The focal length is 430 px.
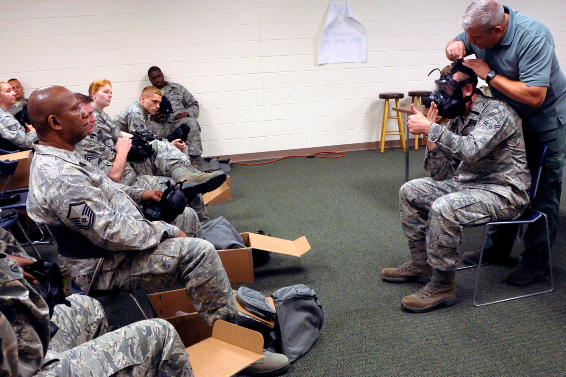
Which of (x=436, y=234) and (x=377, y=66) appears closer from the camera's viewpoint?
(x=436, y=234)

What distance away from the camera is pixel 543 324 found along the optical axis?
2015mm

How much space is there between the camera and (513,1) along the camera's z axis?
5.86 m

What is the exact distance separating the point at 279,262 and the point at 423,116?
128 centimetres

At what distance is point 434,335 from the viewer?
1985 mm

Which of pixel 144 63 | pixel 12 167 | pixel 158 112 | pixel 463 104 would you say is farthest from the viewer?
pixel 144 63

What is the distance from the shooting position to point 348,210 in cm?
366

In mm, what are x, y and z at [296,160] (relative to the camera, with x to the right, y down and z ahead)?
(177, -382, 5732)

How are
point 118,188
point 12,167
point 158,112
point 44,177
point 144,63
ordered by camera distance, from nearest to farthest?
1. point 44,177
2. point 118,188
3. point 12,167
4. point 158,112
5. point 144,63

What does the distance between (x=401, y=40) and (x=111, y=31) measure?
374cm

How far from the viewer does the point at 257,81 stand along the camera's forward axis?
221 inches

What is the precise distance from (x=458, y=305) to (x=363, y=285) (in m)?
0.51

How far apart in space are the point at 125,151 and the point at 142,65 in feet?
9.21

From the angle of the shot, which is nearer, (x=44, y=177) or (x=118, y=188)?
(x=44, y=177)

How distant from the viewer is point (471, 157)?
2085 millimetres

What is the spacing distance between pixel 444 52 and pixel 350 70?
142cm

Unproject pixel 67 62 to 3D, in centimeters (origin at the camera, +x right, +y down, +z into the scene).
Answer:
(-260, -152, 514)

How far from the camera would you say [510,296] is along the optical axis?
89.5 inches

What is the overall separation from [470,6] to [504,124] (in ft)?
2.04

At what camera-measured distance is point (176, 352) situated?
1264 mm

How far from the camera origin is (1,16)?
489cm

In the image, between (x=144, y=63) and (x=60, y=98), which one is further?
(x=144, y=63)

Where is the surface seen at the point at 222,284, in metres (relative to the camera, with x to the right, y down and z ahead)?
(-0.26, 0.41, 1.80)
